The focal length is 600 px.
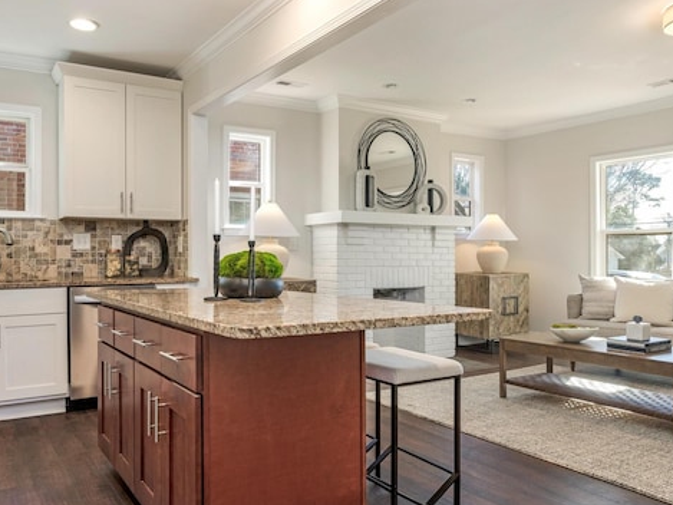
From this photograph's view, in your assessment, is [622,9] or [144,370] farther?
[622,9]

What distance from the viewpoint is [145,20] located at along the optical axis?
3686 mm

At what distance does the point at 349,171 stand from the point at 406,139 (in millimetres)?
798

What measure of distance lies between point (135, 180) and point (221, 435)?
3.17 meters

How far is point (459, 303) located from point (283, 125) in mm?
2875

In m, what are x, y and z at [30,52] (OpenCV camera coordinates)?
(-2.18, -1.43, 4.21)

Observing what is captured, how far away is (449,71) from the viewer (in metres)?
4.83

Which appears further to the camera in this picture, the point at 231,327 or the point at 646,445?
the point at 646,445

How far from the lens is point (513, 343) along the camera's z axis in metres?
4.38

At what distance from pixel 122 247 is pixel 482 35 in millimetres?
3105

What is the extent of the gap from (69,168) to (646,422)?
4.20m

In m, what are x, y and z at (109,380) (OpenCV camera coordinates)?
(-1.05, 0.60, 2.73)

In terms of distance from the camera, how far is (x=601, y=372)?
5393 millimetres

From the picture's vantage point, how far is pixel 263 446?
183 centimetres

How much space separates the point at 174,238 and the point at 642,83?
4237mm

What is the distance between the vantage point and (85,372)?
404 cm

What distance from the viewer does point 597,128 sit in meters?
6.45

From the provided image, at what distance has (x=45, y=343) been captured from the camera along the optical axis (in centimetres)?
389

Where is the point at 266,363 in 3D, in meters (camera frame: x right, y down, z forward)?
(-0.22, 0.34, 1.83)

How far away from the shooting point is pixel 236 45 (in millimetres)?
3834

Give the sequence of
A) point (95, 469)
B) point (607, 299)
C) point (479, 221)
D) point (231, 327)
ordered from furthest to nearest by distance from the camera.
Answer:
point (479, 221), point (607, 299), point (95, 469), point (231, 327)

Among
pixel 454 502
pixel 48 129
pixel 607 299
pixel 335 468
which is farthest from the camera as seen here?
pixel 607 299

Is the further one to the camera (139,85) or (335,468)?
(139,85)
